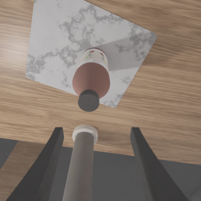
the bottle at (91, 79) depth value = 21.3cm
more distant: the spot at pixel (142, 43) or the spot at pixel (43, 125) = the spot at pixel (43, 125)
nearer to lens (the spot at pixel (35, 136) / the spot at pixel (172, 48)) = the spot at pixel (172, 48)
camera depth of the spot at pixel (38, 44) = 33.5cm
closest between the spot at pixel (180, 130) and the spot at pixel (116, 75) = the spot at pixel (116, 75)
